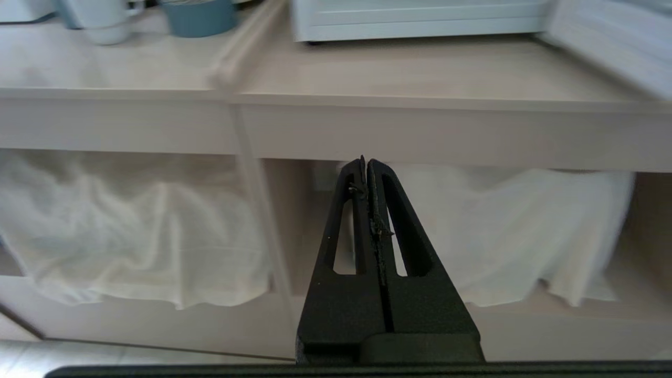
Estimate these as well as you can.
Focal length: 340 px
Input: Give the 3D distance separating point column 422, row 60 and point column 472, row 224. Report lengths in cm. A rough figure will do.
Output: approximately 35 cm
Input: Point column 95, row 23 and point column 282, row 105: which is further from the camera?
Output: point column 95, row 23
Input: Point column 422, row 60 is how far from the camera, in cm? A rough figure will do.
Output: approximately 45 cm
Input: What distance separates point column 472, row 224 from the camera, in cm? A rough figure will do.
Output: approximately 65 cm
